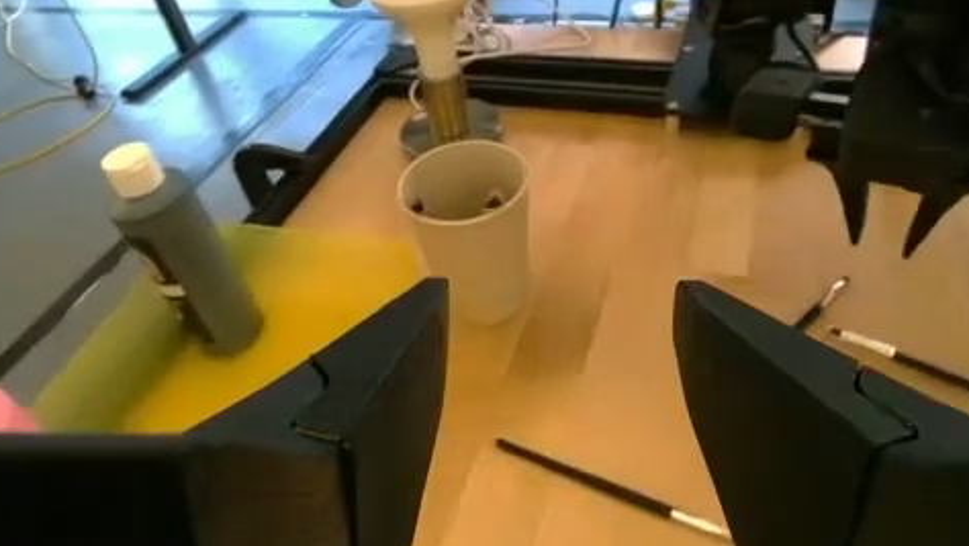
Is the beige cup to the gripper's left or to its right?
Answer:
Left.
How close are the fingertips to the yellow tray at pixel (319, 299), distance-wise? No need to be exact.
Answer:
Roughly 16 inches.
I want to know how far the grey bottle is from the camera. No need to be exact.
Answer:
Roughly 16 inches.
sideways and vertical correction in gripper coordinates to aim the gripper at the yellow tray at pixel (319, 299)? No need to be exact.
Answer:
Left 6 inches, then down 7 inches.
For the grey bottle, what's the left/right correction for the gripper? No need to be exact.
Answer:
Left 8 inches.
